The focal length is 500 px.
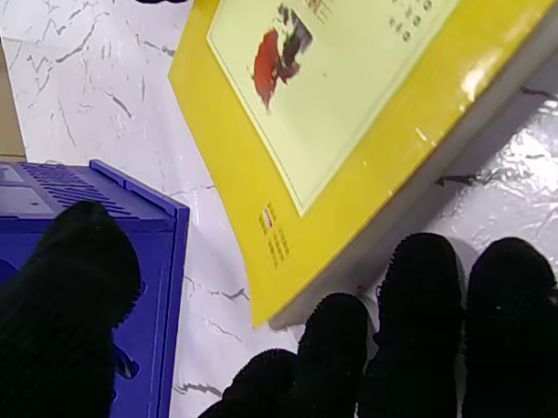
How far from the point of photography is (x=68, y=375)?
0.062 metres

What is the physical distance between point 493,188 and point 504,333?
0.132ft

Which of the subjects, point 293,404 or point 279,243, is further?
point 279,243

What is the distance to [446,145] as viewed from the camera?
122 mm

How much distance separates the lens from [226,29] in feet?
0.678

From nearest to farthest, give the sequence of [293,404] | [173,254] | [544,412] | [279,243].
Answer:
[544,412] → [293,404] → [279,243] → [173,254]

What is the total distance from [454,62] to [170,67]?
0.541 feet

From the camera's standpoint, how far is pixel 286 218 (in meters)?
0.168

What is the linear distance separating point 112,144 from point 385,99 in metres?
0.254

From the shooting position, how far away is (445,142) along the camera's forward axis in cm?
12.1

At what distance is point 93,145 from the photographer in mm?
382

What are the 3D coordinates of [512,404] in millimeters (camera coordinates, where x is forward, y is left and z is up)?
(91, -44, -37)

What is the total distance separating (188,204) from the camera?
9.99 inches

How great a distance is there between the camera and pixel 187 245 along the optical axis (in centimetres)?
25.4

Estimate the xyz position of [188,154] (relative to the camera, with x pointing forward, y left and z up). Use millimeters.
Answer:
(254, 45, 26)

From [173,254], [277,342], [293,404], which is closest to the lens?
[293,404]

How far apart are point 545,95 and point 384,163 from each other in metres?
0.040

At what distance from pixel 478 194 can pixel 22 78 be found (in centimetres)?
63.3

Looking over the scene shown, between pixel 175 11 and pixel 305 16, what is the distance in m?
0.124

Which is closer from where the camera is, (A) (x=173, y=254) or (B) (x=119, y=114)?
(A) (x=173, y=254)

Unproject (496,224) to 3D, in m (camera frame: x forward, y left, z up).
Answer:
(0.120, -0.052, -0.004)

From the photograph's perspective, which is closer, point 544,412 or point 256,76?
point 544,412

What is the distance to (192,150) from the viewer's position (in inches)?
9.84
